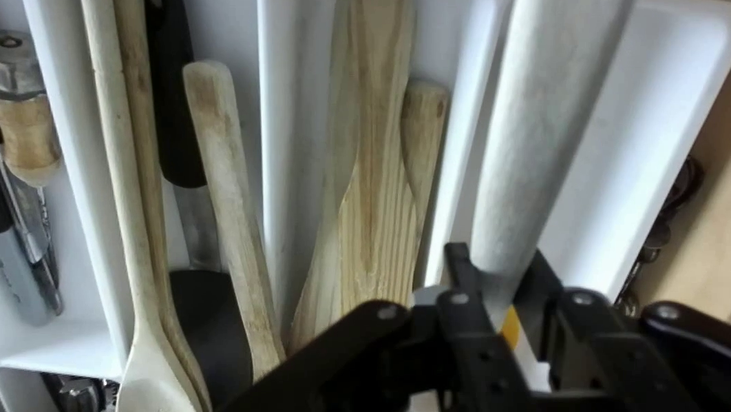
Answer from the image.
The estimated distance from the dividers near x=274, y=145 to the wooden handle near x=231, y=180 is 31 mm.
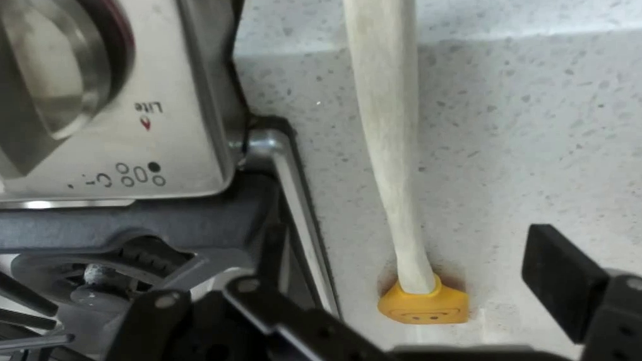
The estimated distance from the spot at pixel x=67, y=90 to the stirring spoon near x=392, y=150 is 104 mm.
